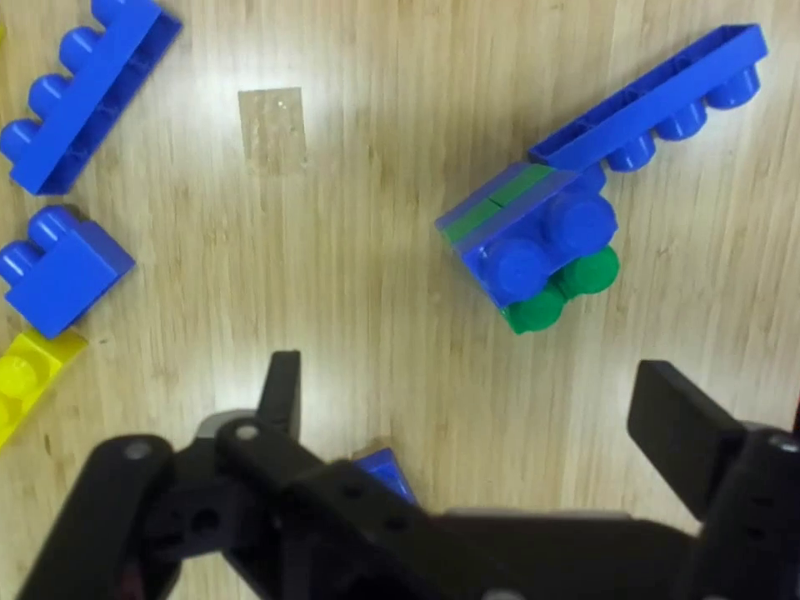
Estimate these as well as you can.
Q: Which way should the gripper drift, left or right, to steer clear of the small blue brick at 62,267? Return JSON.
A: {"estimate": "right"}
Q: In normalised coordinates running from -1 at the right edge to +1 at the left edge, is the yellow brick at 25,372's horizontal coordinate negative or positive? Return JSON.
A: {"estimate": "positive"}
